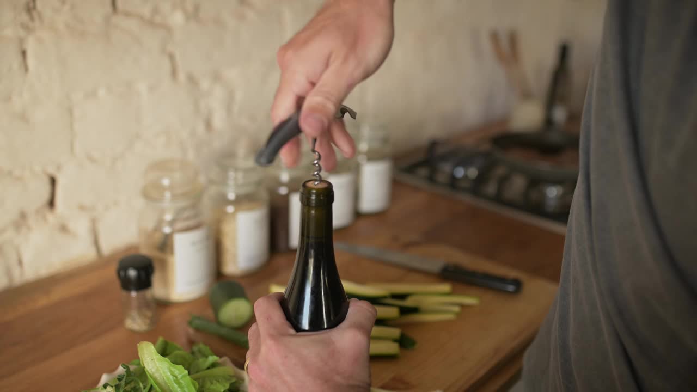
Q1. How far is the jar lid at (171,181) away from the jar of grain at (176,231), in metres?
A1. 0.070

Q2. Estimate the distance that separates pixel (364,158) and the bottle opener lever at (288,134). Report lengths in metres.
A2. 0.584

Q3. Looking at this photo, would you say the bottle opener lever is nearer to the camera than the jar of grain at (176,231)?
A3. yes

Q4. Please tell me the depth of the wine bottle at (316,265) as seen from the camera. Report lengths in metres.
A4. 0.863

